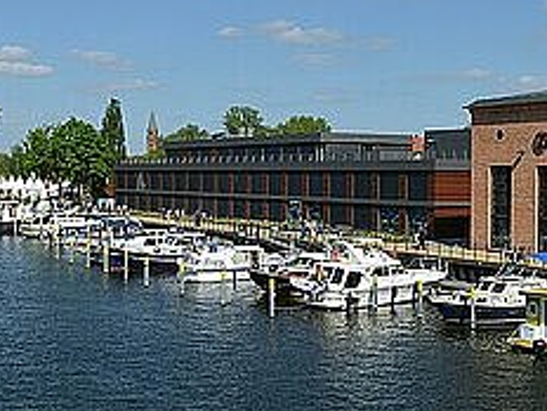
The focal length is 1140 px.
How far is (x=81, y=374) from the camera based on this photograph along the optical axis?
44457 mm

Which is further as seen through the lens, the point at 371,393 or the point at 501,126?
the point at 501,126

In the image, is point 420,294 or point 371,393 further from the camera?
point 420,294

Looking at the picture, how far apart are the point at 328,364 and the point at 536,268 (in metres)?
23.2

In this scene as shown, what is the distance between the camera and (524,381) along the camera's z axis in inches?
1685

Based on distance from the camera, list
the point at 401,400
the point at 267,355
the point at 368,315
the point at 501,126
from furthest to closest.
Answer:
the point at 501,126, the point at 368,315, the point at 267,355, the point at 401,400

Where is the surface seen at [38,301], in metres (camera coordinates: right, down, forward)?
(-14.04, 5.71, 67.91)

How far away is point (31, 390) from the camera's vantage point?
41419 millimetres

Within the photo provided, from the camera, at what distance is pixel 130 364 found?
4632 centimetres

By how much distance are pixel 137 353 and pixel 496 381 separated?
15485 mm

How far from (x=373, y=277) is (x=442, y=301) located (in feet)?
22.9

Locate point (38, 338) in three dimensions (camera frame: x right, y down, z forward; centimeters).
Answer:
(-1099, 624, 5319)

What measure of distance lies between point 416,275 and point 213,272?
17.3 meters

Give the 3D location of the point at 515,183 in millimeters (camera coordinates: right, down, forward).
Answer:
(15551, -1453, 73885)

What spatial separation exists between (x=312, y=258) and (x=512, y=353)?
76.0ft

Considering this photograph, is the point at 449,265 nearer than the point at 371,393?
No

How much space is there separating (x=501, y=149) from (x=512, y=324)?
849 inches

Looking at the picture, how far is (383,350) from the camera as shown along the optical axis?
49.7m

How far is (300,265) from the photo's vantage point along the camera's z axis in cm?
6903

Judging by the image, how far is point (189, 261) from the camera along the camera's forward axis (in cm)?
7875

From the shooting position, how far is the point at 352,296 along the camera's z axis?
2451 inches

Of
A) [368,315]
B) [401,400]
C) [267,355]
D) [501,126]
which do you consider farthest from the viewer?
[501,126]

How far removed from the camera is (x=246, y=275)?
258 ft
